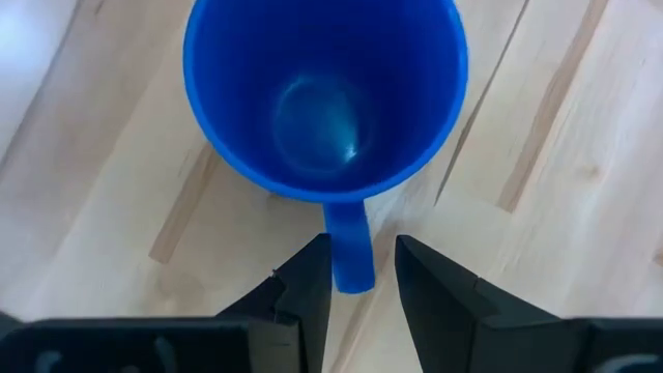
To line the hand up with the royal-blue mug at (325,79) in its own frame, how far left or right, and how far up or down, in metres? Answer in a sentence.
Aligning the claw with the royal-blue mug at (325,79) in the tool frame takes 0.015 metres left and 0.049 metres up.
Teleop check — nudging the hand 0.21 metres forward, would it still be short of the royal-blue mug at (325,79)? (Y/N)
N
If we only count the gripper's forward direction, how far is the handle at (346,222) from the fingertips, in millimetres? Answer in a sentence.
For the fingertips to be even with the handle at (346,222), the arm must advance 6 millimetres.
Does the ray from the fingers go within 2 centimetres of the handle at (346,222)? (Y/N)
Y
